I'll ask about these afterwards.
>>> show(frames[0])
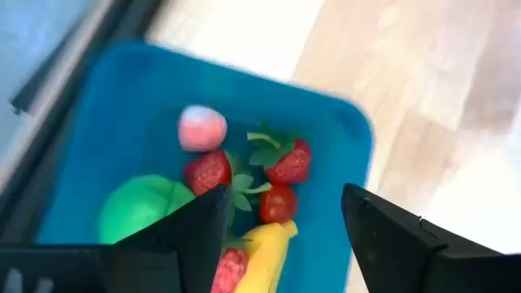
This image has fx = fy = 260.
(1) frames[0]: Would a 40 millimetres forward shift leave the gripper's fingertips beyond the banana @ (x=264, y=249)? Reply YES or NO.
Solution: YES
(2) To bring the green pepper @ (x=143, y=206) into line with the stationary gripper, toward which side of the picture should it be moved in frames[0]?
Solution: right
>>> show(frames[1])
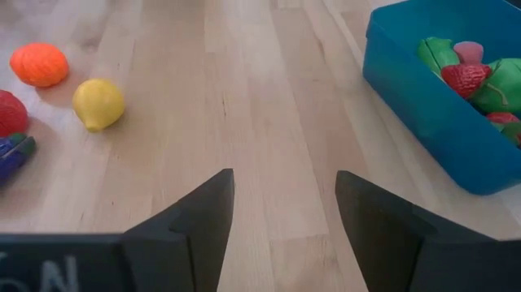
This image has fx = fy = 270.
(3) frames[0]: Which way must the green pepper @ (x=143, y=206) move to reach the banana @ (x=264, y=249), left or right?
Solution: right
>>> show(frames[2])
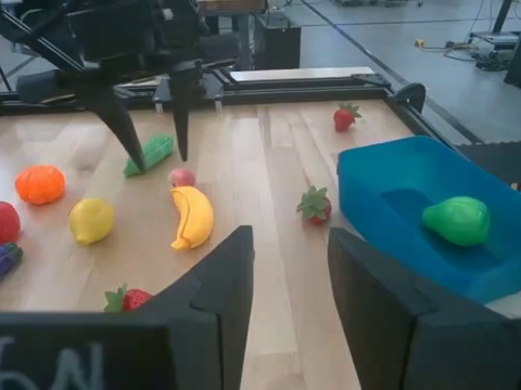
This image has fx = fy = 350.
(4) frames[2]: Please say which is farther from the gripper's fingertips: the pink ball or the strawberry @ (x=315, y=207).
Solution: pink ball
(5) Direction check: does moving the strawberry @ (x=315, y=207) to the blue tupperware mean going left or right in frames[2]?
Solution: right
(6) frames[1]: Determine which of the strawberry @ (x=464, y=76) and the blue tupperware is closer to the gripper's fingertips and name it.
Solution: blue tupperware
